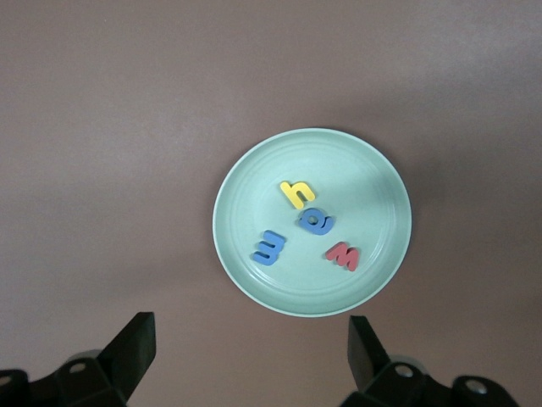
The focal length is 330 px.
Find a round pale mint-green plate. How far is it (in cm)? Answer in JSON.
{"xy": [358, 188], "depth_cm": 33.9}
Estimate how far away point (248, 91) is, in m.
0.326
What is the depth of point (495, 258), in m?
0.359
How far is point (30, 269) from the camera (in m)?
0.386
